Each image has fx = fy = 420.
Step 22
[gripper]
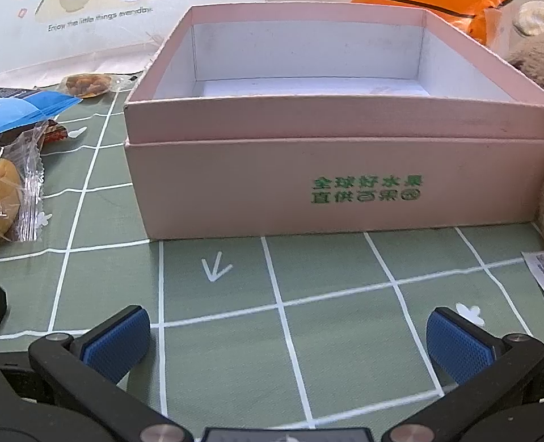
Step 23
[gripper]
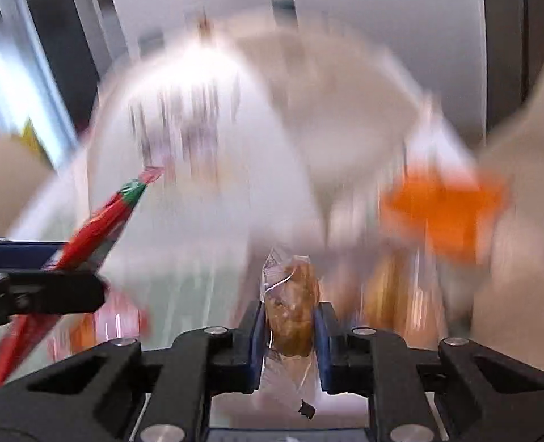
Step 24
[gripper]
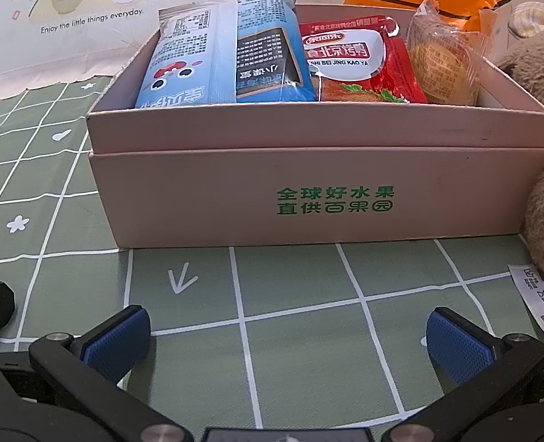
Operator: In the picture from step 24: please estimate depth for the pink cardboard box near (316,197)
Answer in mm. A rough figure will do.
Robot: ~172 mm
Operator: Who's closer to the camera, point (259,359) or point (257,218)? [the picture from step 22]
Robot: Point (259,359)
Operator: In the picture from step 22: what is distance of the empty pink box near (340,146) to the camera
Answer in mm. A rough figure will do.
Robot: ~164 mm
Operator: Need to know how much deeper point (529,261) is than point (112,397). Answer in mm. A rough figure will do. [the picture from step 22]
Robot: ~111 mm
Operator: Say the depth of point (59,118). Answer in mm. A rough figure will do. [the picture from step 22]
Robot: ~305 mm
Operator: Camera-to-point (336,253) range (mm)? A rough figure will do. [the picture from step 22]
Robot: ~184 mm
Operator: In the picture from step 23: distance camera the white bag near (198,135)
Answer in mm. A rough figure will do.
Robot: ~582 mm
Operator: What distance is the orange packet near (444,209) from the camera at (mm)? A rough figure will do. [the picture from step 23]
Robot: ~457 mm
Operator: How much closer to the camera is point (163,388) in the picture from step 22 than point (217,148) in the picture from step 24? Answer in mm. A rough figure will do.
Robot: 22 mm
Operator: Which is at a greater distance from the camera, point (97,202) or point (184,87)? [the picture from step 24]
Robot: Point (97,202)
